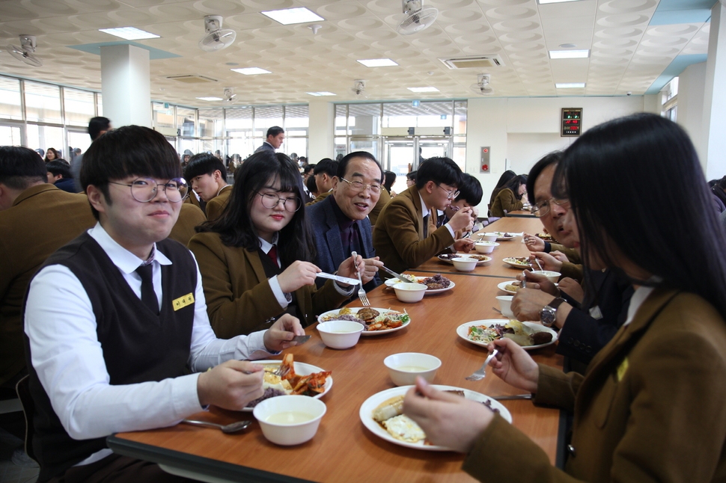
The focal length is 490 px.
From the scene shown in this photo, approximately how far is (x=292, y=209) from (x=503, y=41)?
6.43 metres

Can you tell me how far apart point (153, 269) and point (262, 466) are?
711 millimetres

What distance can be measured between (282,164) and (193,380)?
3.83 ft

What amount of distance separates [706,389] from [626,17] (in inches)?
269

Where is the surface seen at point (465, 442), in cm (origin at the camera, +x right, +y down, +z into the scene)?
(17, 33, 81)

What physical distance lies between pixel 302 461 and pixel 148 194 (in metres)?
0.81

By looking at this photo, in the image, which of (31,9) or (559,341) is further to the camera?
(31,9)

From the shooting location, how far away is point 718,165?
5.90 m

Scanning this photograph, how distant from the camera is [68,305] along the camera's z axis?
1.11 meters

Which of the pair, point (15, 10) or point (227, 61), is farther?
point (227, 61)

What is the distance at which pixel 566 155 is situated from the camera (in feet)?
2.93

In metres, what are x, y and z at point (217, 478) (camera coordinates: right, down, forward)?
(-0.28, 0.46, 0.95)

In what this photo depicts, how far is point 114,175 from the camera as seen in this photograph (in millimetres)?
1293

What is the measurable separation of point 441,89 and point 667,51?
16.3 ft

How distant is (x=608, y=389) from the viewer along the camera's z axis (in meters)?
0.86

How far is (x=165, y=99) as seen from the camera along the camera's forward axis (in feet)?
46.1

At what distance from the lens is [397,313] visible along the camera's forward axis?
1.89 meters

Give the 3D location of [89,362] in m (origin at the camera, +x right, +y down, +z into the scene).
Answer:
(-0.60, 0.27, 1.08)

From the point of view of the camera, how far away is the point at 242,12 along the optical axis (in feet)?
20.1

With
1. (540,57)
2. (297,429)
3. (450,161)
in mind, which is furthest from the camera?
(540,57)

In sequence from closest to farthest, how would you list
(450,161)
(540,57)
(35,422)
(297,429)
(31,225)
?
(297,429), (35,422), (31,225), (450,161), (540,57)

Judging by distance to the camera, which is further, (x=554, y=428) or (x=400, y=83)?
(x=400, y=83)

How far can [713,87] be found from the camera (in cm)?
561
